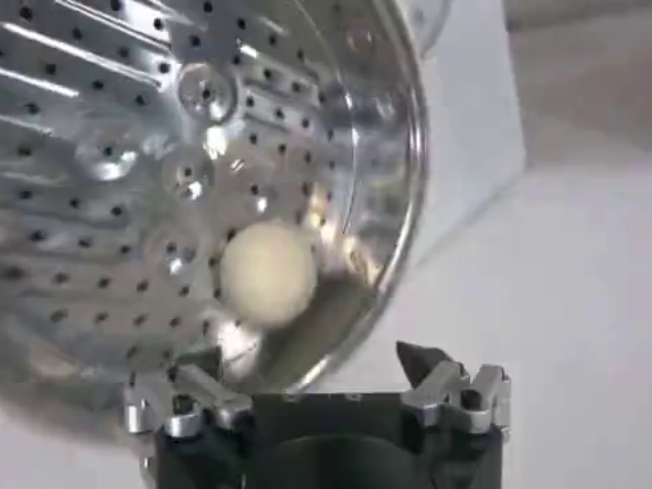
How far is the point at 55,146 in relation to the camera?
0.765ft

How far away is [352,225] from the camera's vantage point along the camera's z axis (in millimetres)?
346

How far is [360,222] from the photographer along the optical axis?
1.120ft

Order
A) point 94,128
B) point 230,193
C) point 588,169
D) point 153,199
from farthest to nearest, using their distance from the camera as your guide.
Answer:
point 588,169, point 230,193, point 153,199, point 94,128

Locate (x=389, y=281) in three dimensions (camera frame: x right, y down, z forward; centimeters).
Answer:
(4.4, 2.6, 30.8)

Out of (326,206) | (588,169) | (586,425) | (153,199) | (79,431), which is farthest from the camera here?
(588,169)

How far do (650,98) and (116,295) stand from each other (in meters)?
0.96

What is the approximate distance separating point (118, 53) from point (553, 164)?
0.73 meters

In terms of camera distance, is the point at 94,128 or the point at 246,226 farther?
the point at 246,226

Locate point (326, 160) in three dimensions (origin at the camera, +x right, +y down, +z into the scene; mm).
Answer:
(-1, -66, 344)

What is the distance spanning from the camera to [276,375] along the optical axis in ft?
0.95

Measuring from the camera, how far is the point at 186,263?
0.956ft

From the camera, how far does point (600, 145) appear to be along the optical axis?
762 millimetres

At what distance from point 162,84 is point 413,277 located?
1.550ft

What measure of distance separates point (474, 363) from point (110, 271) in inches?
15.57

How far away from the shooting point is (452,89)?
2.085 ft

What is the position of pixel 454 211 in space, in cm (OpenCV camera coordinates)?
(19.8, -5.0, 68.8)

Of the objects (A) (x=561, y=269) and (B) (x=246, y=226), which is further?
(A) (x=561, y=269)

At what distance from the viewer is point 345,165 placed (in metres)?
0.35

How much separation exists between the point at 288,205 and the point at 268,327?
0.09m

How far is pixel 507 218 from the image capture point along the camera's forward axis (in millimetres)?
687

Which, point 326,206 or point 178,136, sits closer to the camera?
point 178,136

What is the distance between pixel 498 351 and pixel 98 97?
459 millimetres
